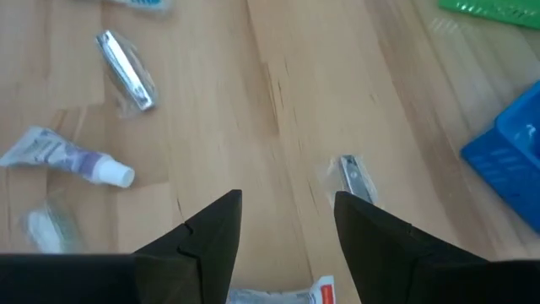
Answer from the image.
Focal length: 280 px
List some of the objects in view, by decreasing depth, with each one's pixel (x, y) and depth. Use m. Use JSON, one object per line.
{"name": "clear plastic packet", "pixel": [134, 91], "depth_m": 0.224}
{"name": "clear plastic packet", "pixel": [348, 173], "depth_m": 0.211}
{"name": "white purple toothpaste tube", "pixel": [40, 146], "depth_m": 0.197}
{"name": "clear plastic packet", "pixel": [50, 226], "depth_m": 0.182}
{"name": "blue plastic basket", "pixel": [507, 156], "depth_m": 0.179}

